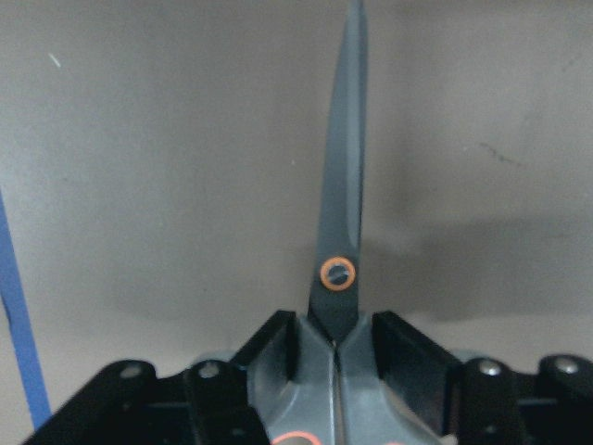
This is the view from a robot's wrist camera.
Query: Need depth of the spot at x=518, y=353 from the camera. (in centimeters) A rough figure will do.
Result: Approximately 17 centimeters.
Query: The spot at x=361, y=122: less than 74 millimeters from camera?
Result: Nope.
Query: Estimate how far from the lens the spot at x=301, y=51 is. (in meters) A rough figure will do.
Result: Approximately 0.16 meters.
